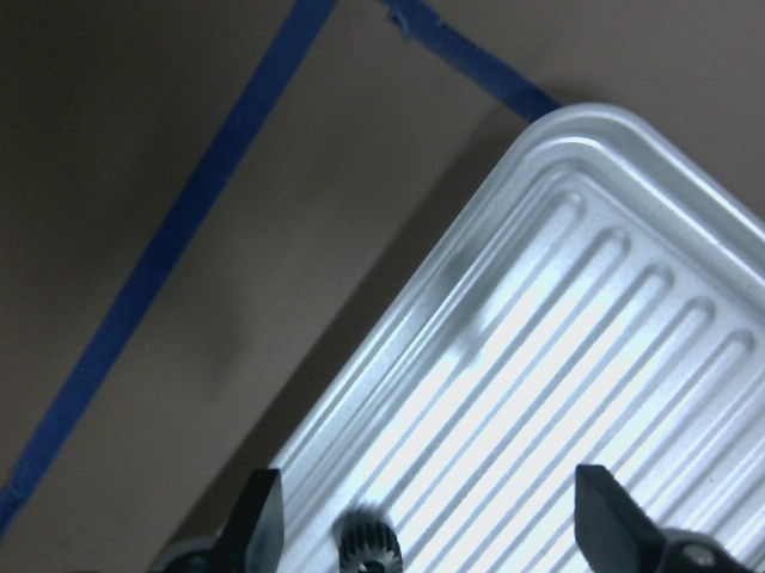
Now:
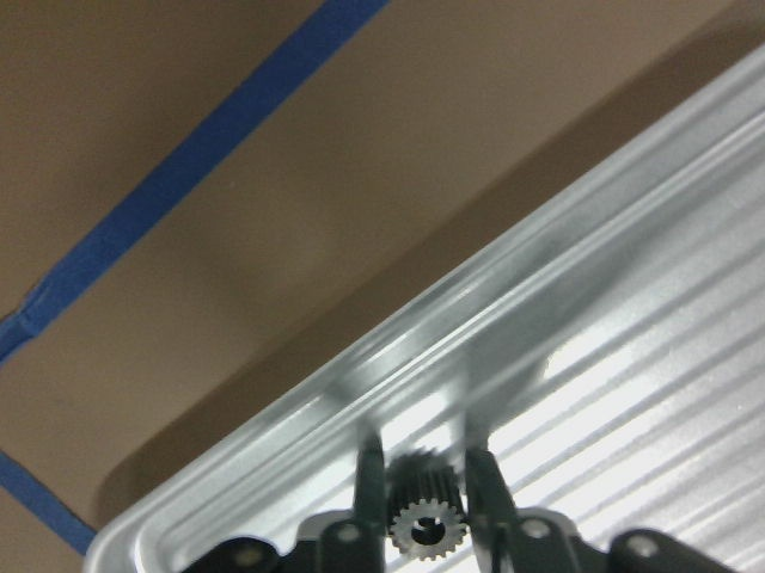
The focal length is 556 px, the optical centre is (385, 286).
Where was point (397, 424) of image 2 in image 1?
[338, 495]
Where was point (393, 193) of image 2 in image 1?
[279, 327]
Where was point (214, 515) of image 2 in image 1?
out of view
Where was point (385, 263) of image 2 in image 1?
[290, 378]
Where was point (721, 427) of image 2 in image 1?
[584, 424]
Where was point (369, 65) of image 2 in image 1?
[231, 241]
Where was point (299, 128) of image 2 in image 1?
[193, 300]
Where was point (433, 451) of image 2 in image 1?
[374, 503]
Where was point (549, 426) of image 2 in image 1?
[454, 462]
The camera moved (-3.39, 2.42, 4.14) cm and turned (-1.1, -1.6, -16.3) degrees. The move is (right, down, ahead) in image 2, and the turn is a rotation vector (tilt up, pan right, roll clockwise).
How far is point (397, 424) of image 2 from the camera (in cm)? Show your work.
In image 1: (338, 495)
Lens distortion: small
Without the rotation = (338, 495) rotated by (1.1, 1.6, 16.3) degrees = (299, 463)
Parallax in x = 299 - 397 = -98 px
Pixels from centre = 299 - 385 = -86 px
Depth = (focal length * move right - pixels from centre * move ahead) / parallax = (556 * (-3.39) - (-86) * 4.14) / (-98) = (-1884.84 - (-356.04)) / (-98) = -1528.8 / (-98) = 15.6 cm
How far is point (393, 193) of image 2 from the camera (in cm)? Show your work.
In image 1: (279, 327)
Lens distortion: small
Without the rotation = (279, 327) rotated by (1.1, 1.6, 16.3) degrees = (289, 287)
Parallax in x = 289 - 393 = -104 px
Pixels from centre = 289 - 385 = -96 px
Depth = (focal length * move right - pixels from centre * move ahead) / parallax = (556 * (-3.39) - (-96) * 4.14) / (-104) = (-1884.84 - (-397.44)) / (-104) = -1487.4 / (-104) = 14.3 cm
